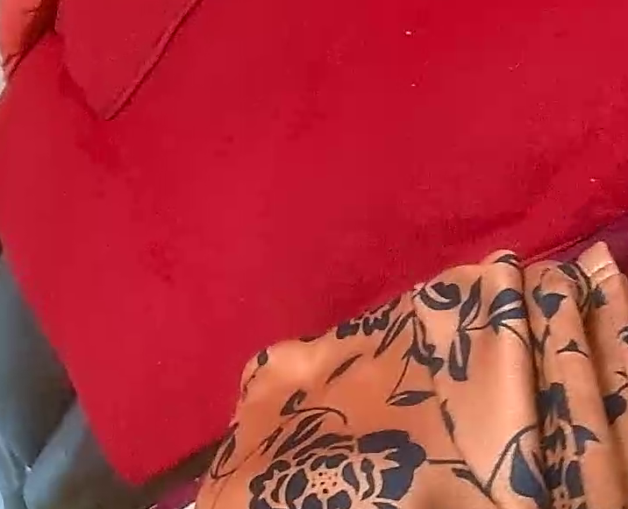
In three-dimensional space, how far apart are point (439, 398) and point (182, 130), in centimeters? Answer in JSON.
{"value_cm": 30.4}
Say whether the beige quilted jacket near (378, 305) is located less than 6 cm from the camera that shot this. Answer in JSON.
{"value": null}
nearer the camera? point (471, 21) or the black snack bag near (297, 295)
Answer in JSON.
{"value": null}
